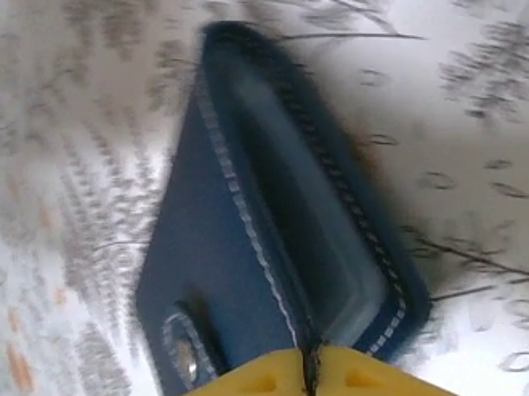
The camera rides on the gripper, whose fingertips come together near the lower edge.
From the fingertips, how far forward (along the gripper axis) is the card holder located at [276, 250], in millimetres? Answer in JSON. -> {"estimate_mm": 17}
